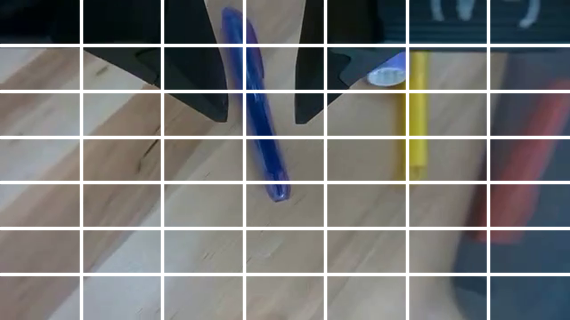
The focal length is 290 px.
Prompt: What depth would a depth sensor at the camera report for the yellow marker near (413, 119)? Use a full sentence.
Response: Seen from the camera, the yellow marker near (413, 119) lies at a depth of 13.0 cm.

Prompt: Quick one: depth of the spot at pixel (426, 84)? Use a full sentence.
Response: Relative to the camera, the spot at pixel (426, 84) sits at a depth of 13.5 cm.

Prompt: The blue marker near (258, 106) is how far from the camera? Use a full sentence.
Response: Along the camera's viewing axis, the blue marker near (258, 106) is 12.4 cm out.

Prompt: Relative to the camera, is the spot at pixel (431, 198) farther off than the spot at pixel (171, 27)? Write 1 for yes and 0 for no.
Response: 1

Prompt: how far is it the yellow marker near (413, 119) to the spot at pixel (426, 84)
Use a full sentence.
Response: From the yellow marker near (413, 119) to the spot at pixel (426, 84) it is 2.0 cm.

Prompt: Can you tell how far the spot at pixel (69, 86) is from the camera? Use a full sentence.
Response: From the lens, the spot at pixel (69, 86) is about 12.6 cm away.

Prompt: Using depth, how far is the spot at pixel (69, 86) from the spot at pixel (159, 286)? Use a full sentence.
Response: A string stretched from the spot at pixel (69, 86) to the spot at pixel (159, 286) would measure 9.5 cm.

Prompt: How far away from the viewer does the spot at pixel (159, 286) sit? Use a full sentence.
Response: The spot at pixel (159, 286) lies at roughly 11.3 cm from the camera.

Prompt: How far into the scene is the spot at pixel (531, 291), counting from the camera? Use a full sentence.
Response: From the lens, the spot at pixel (531, 291) is about 12.1 cm away.

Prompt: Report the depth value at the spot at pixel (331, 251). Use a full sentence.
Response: From where the picture was taken, the spot at pixel (331, 251) is about 12.0 cm away.

